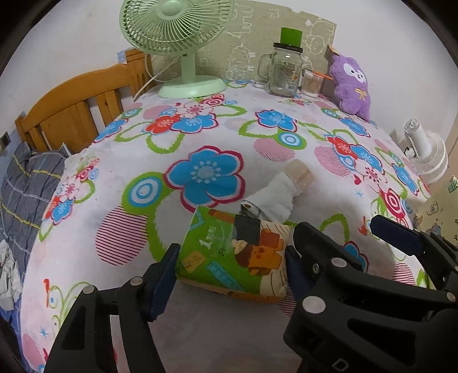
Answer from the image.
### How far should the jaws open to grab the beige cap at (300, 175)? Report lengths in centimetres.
Looks like 3.0 centimetres.

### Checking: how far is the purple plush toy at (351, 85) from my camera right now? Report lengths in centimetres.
The depth is 32.3 centimetres.

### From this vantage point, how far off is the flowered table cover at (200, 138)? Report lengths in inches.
8.8 inches from the camera.

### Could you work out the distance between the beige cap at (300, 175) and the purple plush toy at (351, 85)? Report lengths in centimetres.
The distance is about 42.9 centimetres.

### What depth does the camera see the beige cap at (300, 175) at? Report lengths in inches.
Somewhere near 6.3 inches.

